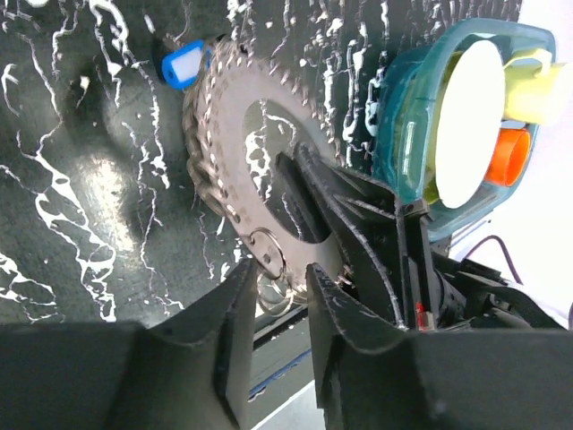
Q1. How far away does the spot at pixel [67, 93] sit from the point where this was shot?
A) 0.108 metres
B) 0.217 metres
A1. B)

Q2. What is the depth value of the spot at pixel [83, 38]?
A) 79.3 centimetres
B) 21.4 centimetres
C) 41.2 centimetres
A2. B)

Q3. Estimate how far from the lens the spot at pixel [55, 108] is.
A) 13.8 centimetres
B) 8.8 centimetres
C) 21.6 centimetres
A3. C)

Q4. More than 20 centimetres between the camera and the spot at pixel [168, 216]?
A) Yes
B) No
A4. A)

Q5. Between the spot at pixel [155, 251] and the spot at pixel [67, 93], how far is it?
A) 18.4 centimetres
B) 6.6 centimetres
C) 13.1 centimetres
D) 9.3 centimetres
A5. C)

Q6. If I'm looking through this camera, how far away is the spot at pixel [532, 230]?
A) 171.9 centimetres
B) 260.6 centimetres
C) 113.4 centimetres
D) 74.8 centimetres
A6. D)

